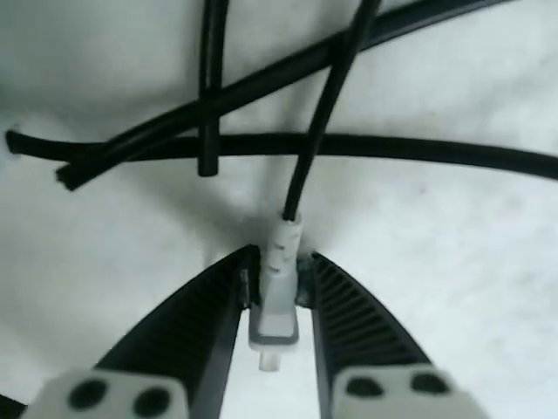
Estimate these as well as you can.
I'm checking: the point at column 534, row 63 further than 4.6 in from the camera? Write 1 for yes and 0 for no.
0
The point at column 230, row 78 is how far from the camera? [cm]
Approximately 9.9 cm.
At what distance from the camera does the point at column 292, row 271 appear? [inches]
Approximately 4.7 in.
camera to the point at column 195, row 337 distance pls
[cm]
Approximately 9.3 cm.
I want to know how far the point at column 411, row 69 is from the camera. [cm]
Approximately 9.2 cm.
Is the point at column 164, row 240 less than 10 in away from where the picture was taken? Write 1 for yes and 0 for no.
1
